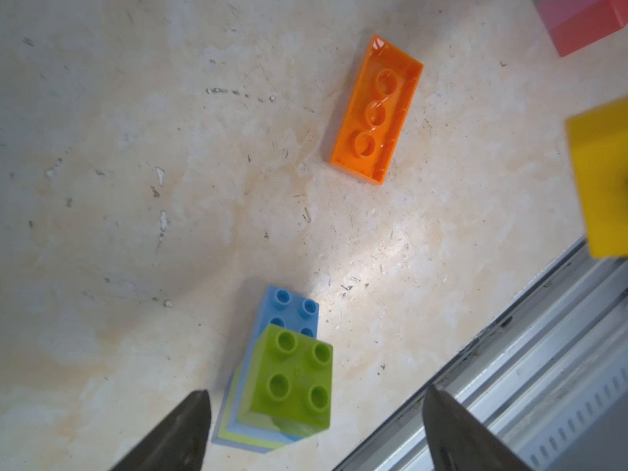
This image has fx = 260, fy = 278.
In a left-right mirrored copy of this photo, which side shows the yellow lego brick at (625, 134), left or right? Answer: left
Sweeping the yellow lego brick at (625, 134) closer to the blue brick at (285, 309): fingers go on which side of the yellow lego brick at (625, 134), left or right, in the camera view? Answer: right
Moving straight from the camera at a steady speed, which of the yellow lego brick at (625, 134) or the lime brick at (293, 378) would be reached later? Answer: the lime brick
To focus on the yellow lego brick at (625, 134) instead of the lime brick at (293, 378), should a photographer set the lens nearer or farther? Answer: nearer
